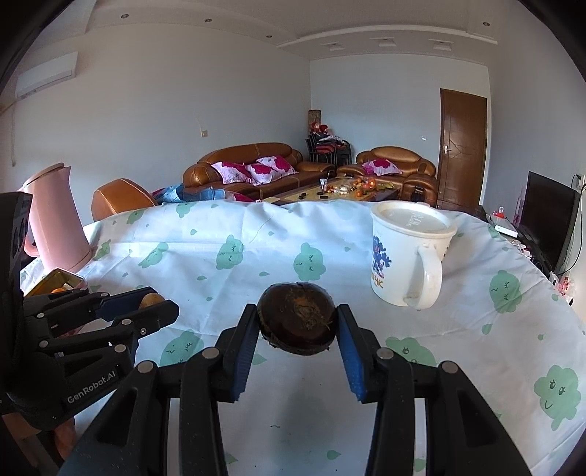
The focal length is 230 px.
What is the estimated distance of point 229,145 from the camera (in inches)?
112.26

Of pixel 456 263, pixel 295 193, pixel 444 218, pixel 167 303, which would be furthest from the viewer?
pixel 295 193

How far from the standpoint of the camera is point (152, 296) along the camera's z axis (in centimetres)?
14.5

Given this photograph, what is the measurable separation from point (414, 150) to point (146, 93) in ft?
13.512

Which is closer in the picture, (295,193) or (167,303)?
(167,303)

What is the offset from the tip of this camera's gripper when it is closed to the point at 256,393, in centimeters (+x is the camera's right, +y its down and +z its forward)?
(-3.1, 7.2, 1.7)

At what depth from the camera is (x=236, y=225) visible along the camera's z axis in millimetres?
351

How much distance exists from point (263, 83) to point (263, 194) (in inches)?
88.93

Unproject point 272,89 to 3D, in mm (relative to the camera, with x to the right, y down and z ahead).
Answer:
(-396, -2797, 3105)

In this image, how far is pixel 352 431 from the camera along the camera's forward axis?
0.114 m

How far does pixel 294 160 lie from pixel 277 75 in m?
1.700

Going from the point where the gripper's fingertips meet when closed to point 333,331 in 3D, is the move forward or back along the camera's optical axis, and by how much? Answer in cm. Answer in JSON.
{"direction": "back", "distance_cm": 2.6}

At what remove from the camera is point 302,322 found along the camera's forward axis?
0.102 metres

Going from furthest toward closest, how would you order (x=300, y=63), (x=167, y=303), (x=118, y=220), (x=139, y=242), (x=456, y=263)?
(x=300, y=63)
(x=118, y=220)
(x=139, y=242)
(x=456, y=263)
(x=167, y=303)

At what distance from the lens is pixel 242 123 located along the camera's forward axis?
289.9 cm

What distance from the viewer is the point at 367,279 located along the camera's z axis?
0.277 m

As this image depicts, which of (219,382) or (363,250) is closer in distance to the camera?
(219,382)

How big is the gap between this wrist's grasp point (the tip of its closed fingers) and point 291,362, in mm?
71

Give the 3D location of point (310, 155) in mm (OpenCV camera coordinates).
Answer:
(272, -1851, 4006)

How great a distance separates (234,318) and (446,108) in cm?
434.6

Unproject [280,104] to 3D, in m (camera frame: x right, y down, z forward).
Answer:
(-0.265, -2.614, 3.346)

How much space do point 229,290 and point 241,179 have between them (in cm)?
228.6

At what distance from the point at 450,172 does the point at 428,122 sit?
3.127 ft

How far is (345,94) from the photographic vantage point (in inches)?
136.80

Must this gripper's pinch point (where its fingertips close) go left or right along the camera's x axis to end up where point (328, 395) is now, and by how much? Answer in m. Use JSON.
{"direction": "right", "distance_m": 0.024}

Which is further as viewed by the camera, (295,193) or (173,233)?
(295,193)

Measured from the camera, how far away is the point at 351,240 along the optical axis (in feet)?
1.038
